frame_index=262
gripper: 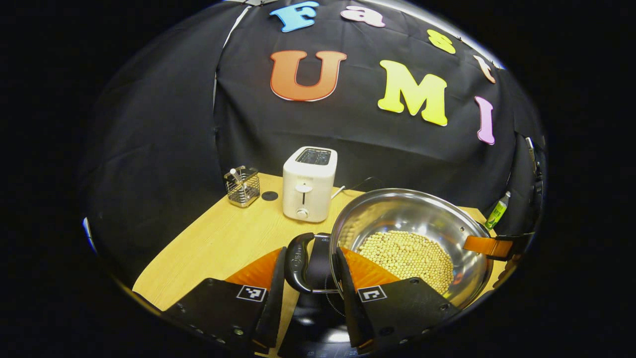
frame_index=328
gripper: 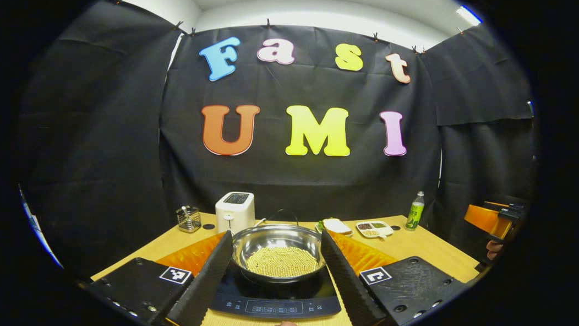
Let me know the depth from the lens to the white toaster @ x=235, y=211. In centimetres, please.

~58 cm

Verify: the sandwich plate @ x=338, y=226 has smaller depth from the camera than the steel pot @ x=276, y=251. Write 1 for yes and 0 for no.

0

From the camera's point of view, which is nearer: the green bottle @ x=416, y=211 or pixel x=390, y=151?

the green bottle @ x=416, y=211

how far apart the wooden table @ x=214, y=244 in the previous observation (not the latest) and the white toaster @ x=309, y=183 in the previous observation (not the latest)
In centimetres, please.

~27 cm

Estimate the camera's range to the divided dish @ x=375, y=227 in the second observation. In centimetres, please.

~70 cm

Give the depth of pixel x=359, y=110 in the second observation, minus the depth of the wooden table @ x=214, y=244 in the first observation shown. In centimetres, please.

67 cm

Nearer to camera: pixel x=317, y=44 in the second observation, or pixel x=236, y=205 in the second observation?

pixel x=236, y=205 in the second observation

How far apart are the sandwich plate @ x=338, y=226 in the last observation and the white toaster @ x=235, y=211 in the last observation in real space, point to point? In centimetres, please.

~44 cm

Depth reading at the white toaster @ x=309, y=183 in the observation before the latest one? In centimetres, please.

~35 cm

